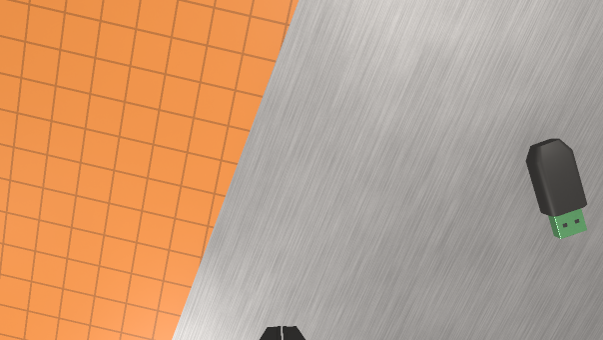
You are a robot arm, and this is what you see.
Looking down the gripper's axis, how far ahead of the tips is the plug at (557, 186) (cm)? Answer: Approx. 0.8cm
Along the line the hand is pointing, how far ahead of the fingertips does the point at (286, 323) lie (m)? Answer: Approx. 0.026m
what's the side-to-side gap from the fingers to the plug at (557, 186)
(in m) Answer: Right: 0.119m
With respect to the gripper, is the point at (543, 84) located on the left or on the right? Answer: Right
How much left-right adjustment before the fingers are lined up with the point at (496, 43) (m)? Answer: Right: 0.094m
